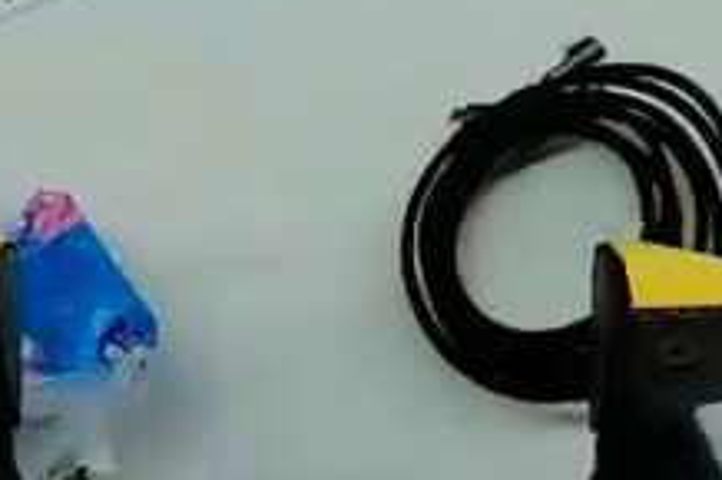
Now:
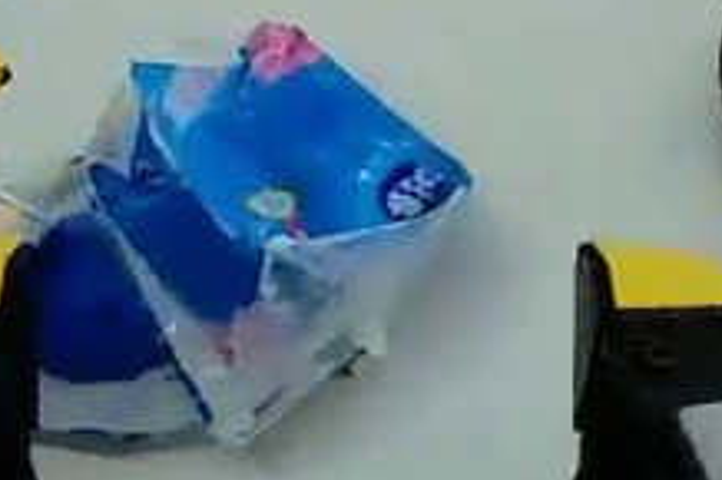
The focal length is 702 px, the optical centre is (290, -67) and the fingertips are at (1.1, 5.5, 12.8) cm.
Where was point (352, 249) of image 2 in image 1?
[67, 388]
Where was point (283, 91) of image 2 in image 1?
[51, 250]
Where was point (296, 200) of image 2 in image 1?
[37, 344]
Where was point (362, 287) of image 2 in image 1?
[70, 418]
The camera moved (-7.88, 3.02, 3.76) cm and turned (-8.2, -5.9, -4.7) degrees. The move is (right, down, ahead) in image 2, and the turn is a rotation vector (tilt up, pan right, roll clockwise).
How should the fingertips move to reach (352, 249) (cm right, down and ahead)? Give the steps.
Match in image 1: (67, 388)
Lens distortion: too large to triangulate
Estimated depth ≈ 15.6 cm
Right of the camera ≈ 1.5 cm
Down from the camera ≈ 7.6 cm
From the fingertips = (right, down, depth) - fingertips = (1.5, 7.6, 15.6) - (1.1, 5.5, 12.8) = (0.4, 2.1, 2.8) cm
Between the fingers? no
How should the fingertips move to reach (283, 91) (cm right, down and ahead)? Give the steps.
Match in image 1: (51, 250)
Lens distortion: too large to triangulate
Estimated depth ≈ 24.5 cm
Right of the camera = (x - centre x) * depth / focal length = (283 - 290) * 24.5 / 702 = -0.2 cm
Down from the camera = (y - centre y) * depth / focal length = (91 - (-67)) * 24.5 / 702 = 5.5 cm
From the fingertips = (right, down, depth) - fingertips = (-0.2, 5.5, 24.5) - (1.1, 5.5, 12.8) = (-1.3, 0.0, 11.7) cm
Between the fingers? no
